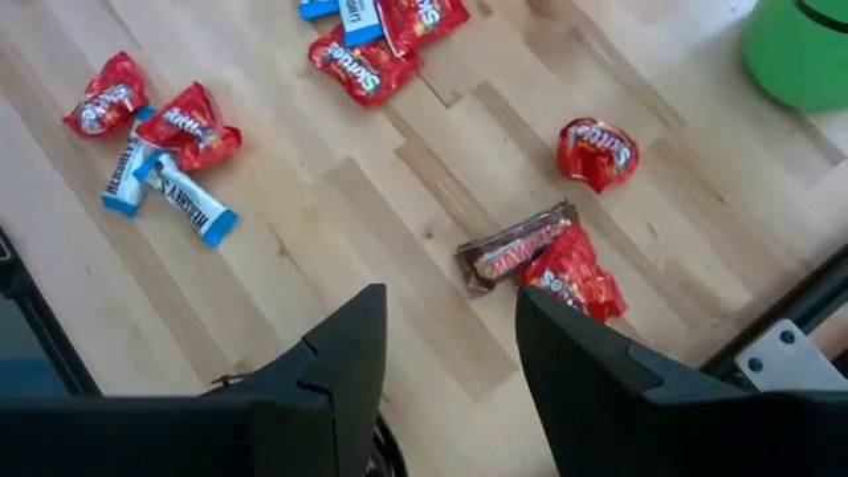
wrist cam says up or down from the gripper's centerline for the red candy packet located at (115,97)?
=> up
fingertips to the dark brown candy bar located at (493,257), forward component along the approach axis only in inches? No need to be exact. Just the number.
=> 8
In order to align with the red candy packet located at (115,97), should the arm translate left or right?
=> left
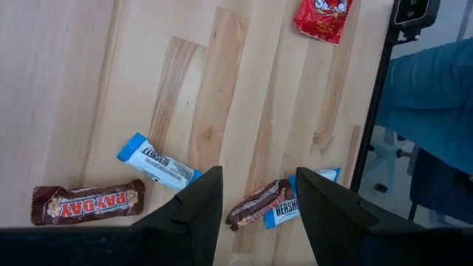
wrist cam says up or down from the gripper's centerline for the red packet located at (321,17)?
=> up
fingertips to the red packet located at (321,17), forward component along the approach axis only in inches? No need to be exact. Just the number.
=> 10
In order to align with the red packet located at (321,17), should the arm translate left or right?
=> right
